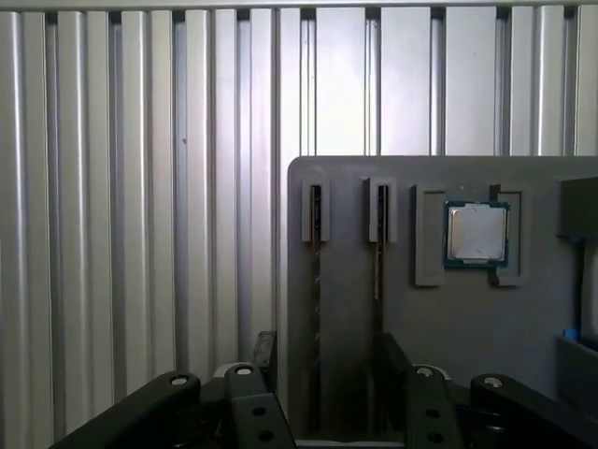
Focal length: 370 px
Prompt: Tell me the distance between the camera and point (154, 241). Report lengths in metres. Reply in plain English.
Response: The depth at point (154, 241) is 0.227 m.

Prompt: Give the pixel coordinates of any ram.
Response: (317, 282)

Prompt: Is there a grey holder plate in view?
Response: Yes.

Prompt: Tell me the distance from the viewpoint to the processor chip. Report lengths in metres. Reply in plain English.
Response: From the viewpoint of this photo, the processor chip is 0.204 m away.

